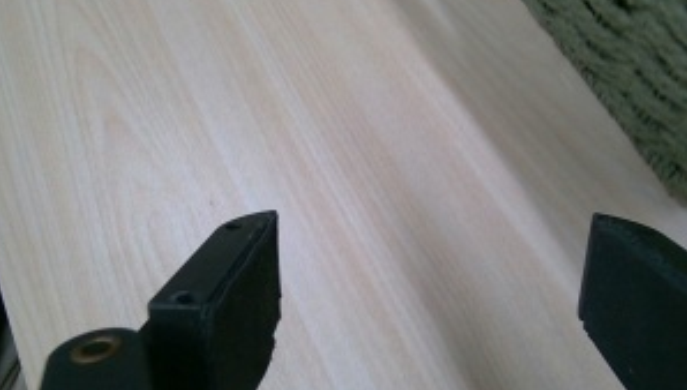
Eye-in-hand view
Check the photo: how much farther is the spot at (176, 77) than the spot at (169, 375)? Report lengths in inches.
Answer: 6.1 in
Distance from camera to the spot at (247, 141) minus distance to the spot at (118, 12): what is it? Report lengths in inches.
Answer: -1.4 in
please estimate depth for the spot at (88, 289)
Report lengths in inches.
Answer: 8.1 in
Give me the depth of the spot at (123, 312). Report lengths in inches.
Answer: 7.8 in
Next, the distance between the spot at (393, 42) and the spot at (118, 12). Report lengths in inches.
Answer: 5.2 in
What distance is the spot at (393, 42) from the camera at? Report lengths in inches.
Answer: 8.0 in
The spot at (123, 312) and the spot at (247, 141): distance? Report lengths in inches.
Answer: 3.2 in
